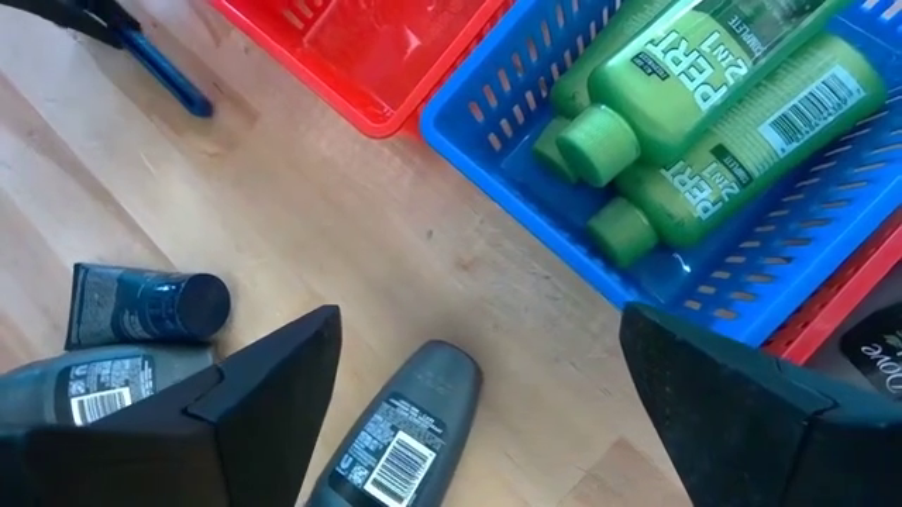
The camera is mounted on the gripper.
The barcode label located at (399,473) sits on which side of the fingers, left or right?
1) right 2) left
2) left
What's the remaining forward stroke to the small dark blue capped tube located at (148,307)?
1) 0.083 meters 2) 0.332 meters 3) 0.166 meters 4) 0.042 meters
1) 0.083 meters
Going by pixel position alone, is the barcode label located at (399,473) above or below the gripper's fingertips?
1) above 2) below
2) below
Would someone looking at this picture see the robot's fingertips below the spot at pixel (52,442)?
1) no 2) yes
1) no
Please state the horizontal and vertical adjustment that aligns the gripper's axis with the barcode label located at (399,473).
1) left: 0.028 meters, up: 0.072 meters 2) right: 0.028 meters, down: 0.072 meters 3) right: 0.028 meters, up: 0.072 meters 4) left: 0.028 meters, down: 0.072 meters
4) left: 0.028 meters, down: 0.072 meters
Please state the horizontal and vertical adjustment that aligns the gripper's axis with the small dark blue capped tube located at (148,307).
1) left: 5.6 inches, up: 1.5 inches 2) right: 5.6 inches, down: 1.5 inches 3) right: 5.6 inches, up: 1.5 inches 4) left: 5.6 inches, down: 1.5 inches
4) left: 5.6 inches, down: 1.5 inches
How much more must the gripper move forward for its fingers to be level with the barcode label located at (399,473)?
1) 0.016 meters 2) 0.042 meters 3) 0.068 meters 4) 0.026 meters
4) 0.026 meters
